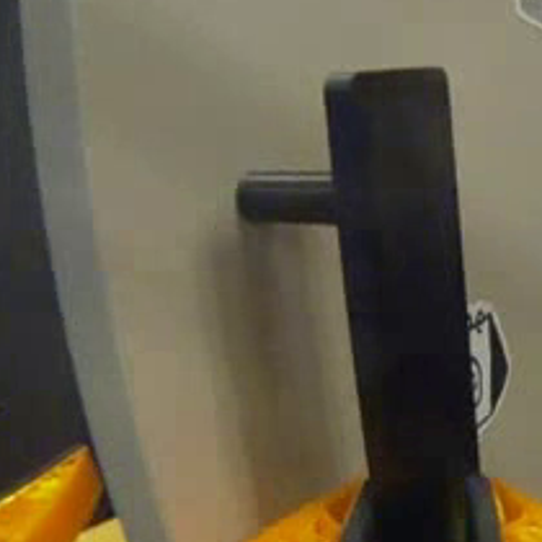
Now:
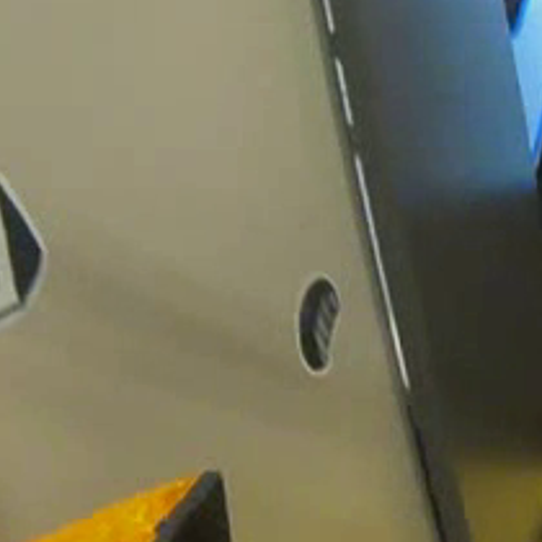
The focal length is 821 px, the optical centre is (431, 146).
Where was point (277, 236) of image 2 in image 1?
out of view
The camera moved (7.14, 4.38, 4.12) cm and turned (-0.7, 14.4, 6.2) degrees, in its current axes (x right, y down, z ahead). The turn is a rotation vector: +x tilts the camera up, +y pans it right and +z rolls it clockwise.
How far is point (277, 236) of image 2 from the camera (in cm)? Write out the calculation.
Match in image 1: out of view, so can't triangulate
Depth by eye: about 31.1 cm
